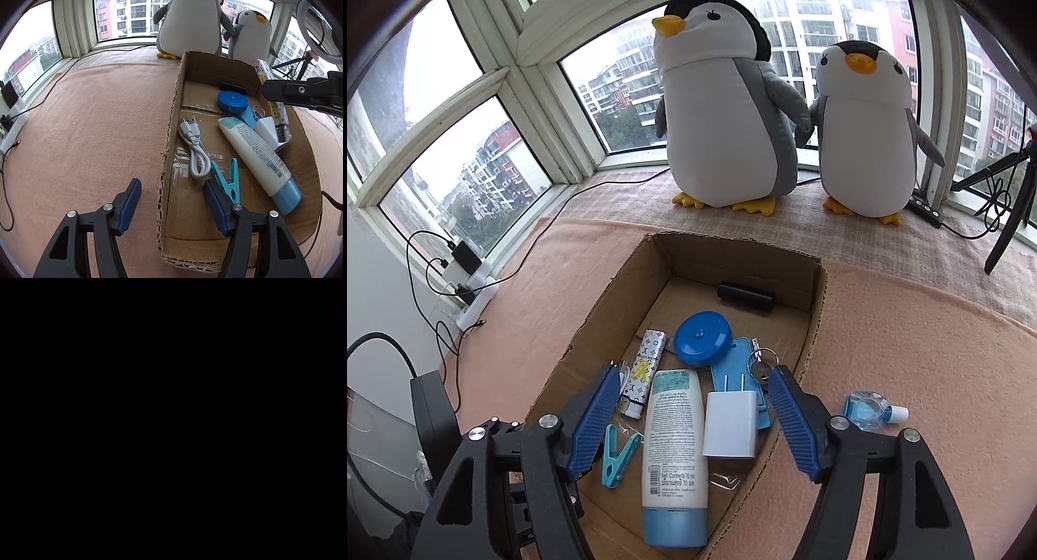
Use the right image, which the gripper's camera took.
### Compared with the surface at (636, 147), is the cardboard box seen at (815, 327) closer to the camera? Reply YES or NO.
YES

### Distance from camera: which is greater, the surface at (583, 203) or the surface at (832, 196)? Reply in plain English.
The surface at (583, 203) lies farther out.

### How far is the surface at (880, 188) from where the picture was taken? Reply in plain English.
Somewhere near 8.7 in.

### Between the surface at (557, 326) and the cardboard box seen at (815, 327), what's the distance? Reply in plain English.
It's about 11.7 in.

### Relative to the camera, is the surface at (739, 341) farther off than the surface at (557, 326)? Reply YES or NO.
NO

### What's the depth to the surface at (845, 296)? Reply in plain English.
8.8 in, roughly.

